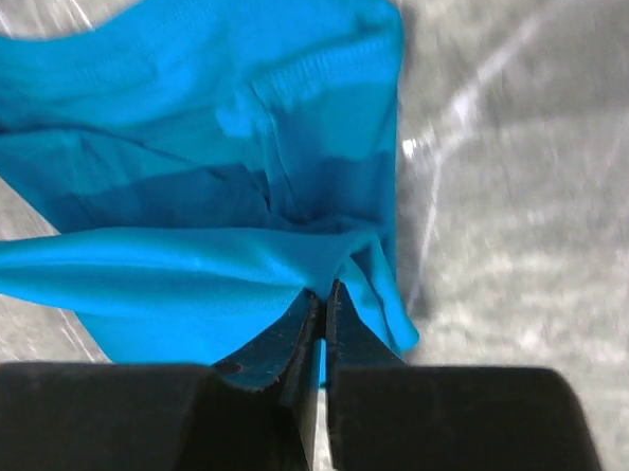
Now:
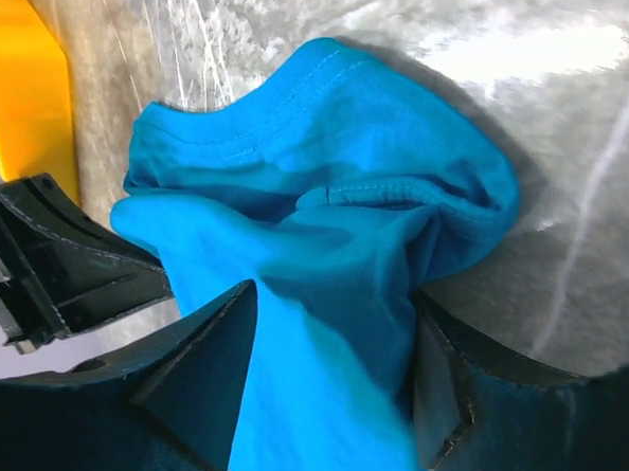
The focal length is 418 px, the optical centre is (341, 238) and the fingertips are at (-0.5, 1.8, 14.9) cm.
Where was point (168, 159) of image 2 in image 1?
[20, 98]
